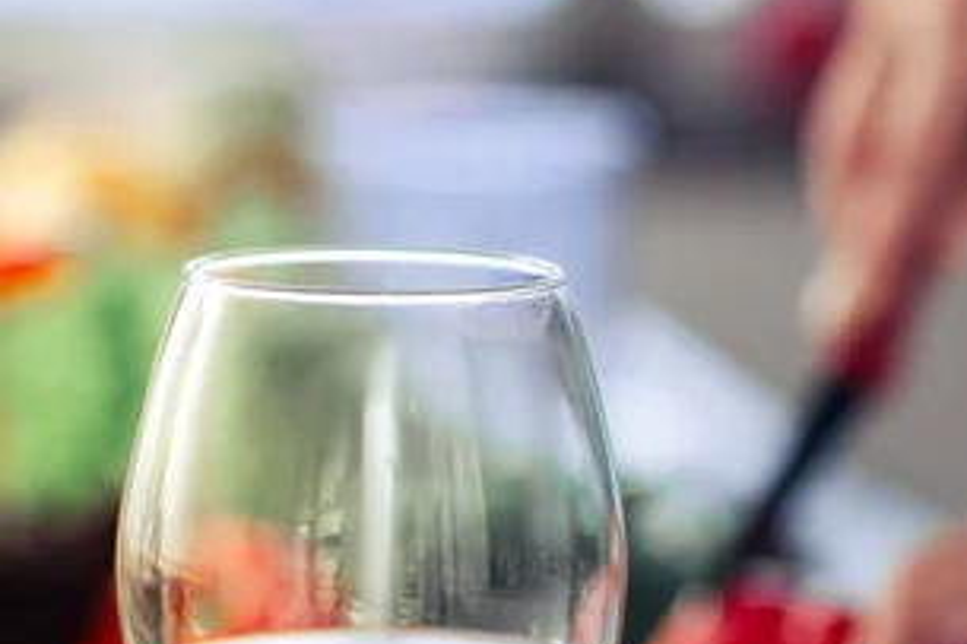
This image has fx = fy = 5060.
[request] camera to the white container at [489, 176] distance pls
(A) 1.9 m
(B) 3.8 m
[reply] A
